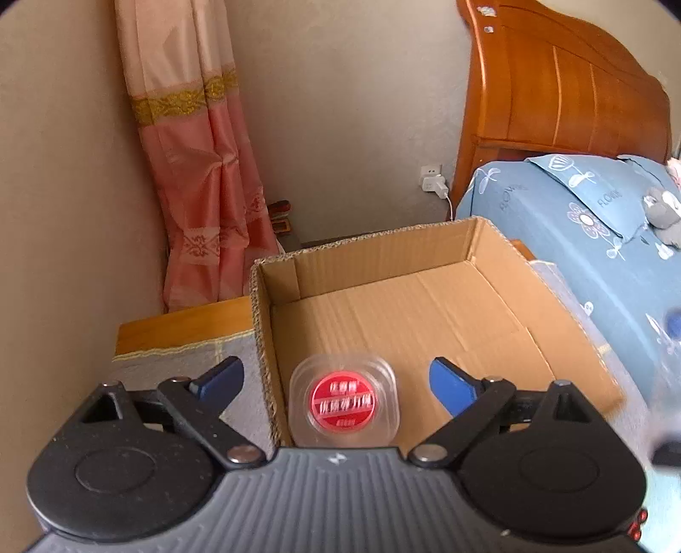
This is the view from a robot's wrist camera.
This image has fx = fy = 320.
<question>For this image, determine the depth of pixel x=324, y=242.</question>
<answer>47.7 inches</answer>
<question>Which of these two is further from the camera: pixel x=545, y=318, pixel x=213, y=243?</question>
<answer>Pixel x=213, y=243</answer>
<question>Could you estimate how far pixel x=466, y=422 is from the camera?</question>
<answer>2.7 inches</answer>
